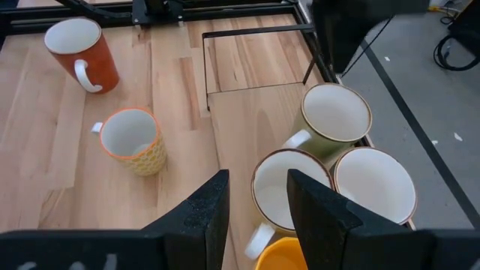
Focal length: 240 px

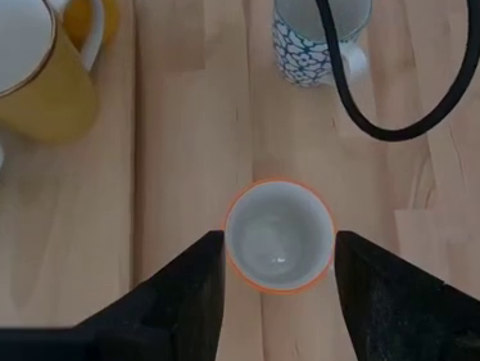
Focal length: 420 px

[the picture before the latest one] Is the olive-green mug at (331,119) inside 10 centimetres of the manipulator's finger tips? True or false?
false
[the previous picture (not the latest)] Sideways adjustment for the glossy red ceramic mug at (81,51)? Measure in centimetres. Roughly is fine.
left 27 centimetres
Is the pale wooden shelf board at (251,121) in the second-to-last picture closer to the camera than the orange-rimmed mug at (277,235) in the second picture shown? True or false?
false
